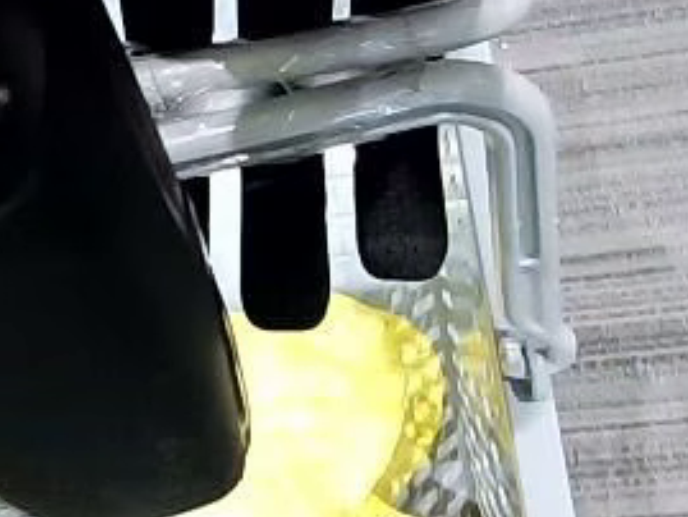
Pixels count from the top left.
Which is farther from the spot the photo was taken from, the spot at pixel 594,444 or the spot at pixel 287,134? Answer in a sentence.
Out of the spot at pixel 594,444 and the spot at pixel 287,134, the one further from the camera is the spot at pixel 594,444.

Estimate depth: the spot at pixel 205,157. Answer in centimetres. A rough figure will do. Answer in a sentence.
Looking through the camera, the spot at pixel 205,157 is about 9 cm away.

What distance separates the spot at pixel 679,397 from the camera? Answer in centimetres. A rough figure will do. Answer in a sentence.
The picture puts the spot at pixel 679,397 at a depth of 62 cm.

Need depth of the spot at pixel 617,298 from the camera. Answer in centimetres. A rough figure will do. Answer in a sentence.
Measured from the camera, the spot at pixel 617,298 is 64 cm away.

Find the real distance, not the image one, between the spot at pixel 617,298 and the spot at pixel 116,121. Answer in centimetres. A rough figure will do. Answer in a sentence.
The distance of the spot at pixel 617,298 from the spot at pixel 116,121 is about 62 cm.

